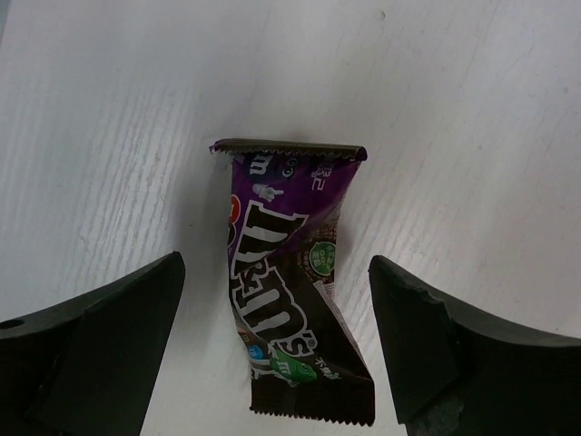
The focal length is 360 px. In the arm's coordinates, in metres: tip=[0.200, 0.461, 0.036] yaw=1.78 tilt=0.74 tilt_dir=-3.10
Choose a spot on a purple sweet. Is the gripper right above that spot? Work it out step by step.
Purple sweet: pixel (289, 291)
Where the gripper would land: (275, 262)
Error right in the image: about 0.003 m
Error up in the image: about -0.008 m
Image right, in the arm's axes = (cos(yaw), sin(yaw)) = (cos(1.78), sin(1.78)) = (-0.208, 0.978)
Image up, in the arm's axes = (-sin(yaw), cos(yaw)) = (-0.978, -0.208)
Move = error right * image right + error up * image up = 0.003 * (-0.208, 0.978) + (-0.008) * (-0.978, -0.208) = (0.007, 0.005) m
New position = tip + move = (0.200, 0.461) + (0.007, 0.005) = (0.207, 0.466) m
Distance to move = sqrt(0.007^2 + 0.005^2) = 0.009 m
Lined up (within 0.02 m)? 0.009 < 0.02, so yes
